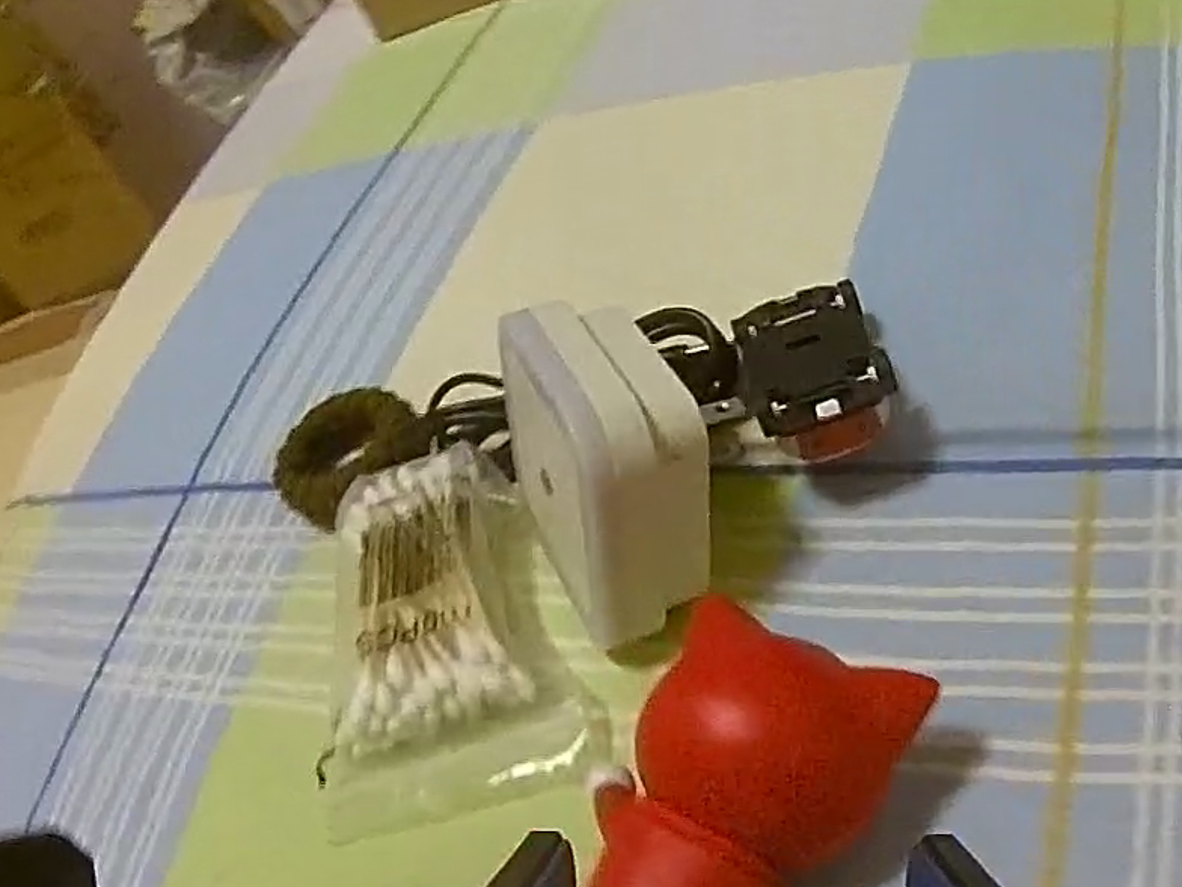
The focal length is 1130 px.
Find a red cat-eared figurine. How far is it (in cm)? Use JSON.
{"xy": [772, 747], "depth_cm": 19.1}
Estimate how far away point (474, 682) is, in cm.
24.9
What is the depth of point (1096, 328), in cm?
26.6
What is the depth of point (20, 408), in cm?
103.3
